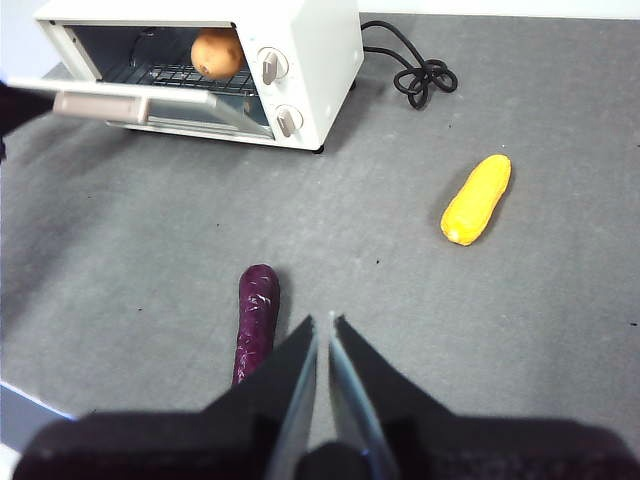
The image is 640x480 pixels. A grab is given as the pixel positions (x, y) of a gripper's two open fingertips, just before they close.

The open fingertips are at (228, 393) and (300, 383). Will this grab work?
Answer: No

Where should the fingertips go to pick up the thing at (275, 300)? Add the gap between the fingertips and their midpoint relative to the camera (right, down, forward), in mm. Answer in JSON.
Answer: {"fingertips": [[236, 326], [287, 319]], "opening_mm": 55, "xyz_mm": [-69, 88, 469]}

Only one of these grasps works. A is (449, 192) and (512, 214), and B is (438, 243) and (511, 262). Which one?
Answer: A

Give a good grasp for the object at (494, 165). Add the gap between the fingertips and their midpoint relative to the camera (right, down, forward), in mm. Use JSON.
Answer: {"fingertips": [[452, 194], [505, 215]], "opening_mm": 64, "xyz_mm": [172, -39, 515]}

